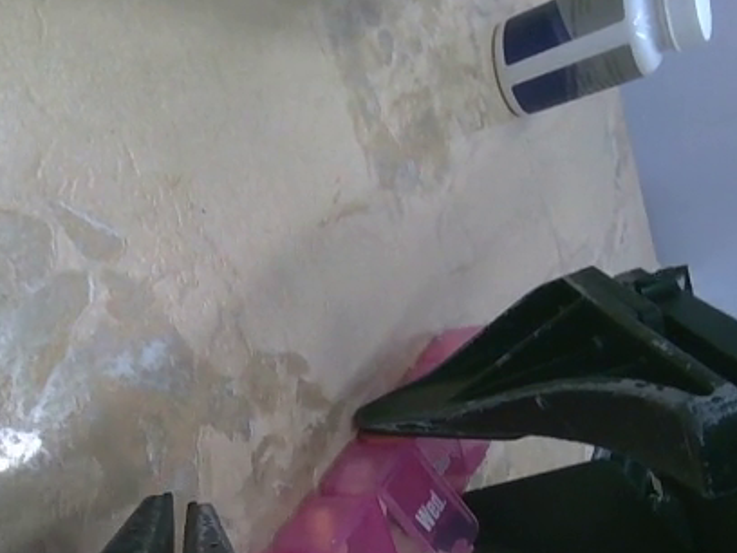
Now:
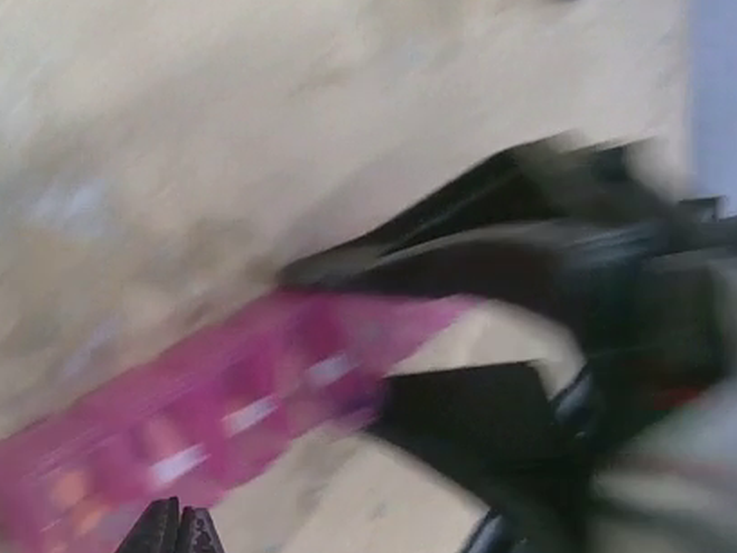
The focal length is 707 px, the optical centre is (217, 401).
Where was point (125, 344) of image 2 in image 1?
[204, 485]
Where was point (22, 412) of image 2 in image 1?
out of view
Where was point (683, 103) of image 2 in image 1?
[639, 185]
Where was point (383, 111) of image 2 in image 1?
[396, 231]
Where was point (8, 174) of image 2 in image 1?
[87, 339]
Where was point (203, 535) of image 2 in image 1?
on the gripper
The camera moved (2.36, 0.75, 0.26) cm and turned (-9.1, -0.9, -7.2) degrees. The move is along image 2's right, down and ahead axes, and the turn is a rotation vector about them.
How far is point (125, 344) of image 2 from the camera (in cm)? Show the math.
Same point in image 1: (204, 485)
Lens distortion: small
Corrected for the turn = (204, 485) rotated by (9.1, 0.9, 7.2) degrees = (212, 371)
Shift in x = 212 - 125 = 87 px
Pixels from centre = 212 - 217 = -5 px
Depth = (focal length * move right - pixels from centre * move ahead) / shift = (707 * 2.36 - (-5) * 0.26) / 87 = (1668.52 - (-1.3)) / 87 = 1669.82 / 87 = 19.2 cm
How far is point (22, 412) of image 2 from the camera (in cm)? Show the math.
Same point in image 1: out of view, so can't triangulate
Depth by eye: about 17.2 cm
